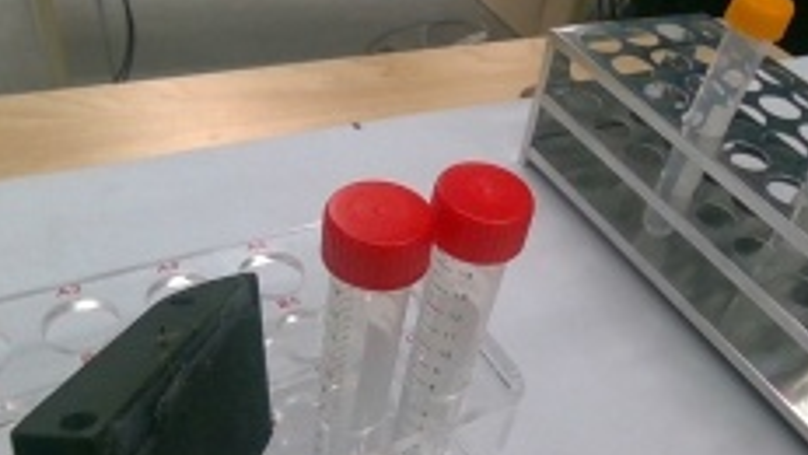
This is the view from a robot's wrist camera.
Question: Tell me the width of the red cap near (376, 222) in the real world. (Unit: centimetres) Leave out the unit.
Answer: 1.9

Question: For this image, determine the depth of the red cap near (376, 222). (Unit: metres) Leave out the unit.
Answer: 0.139

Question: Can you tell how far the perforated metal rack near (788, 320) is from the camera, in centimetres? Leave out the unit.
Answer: 27.3

